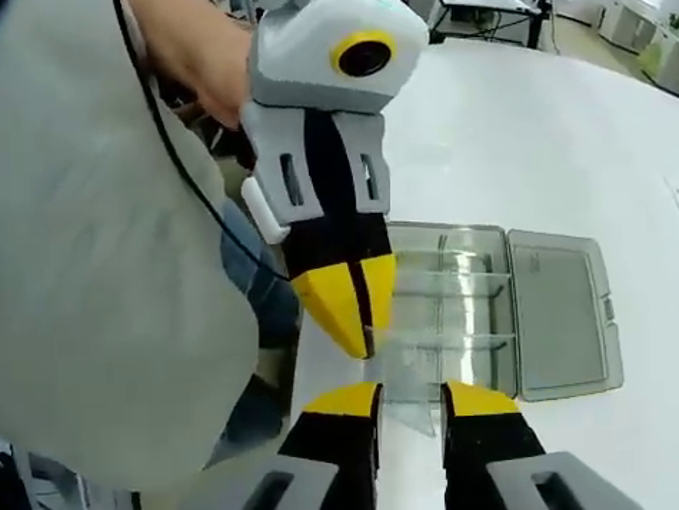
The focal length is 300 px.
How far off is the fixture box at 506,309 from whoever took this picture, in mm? around 232 mm
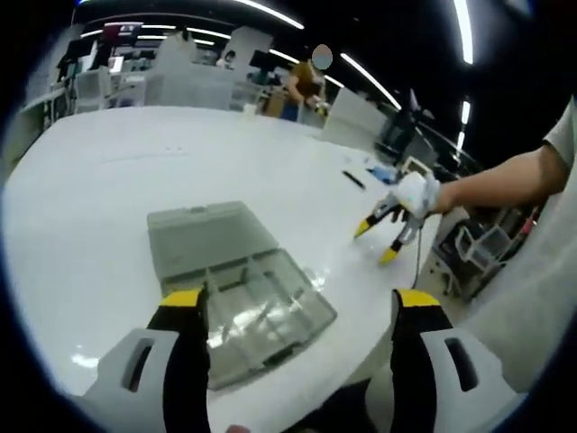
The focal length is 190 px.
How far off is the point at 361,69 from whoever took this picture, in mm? around 3366 mm
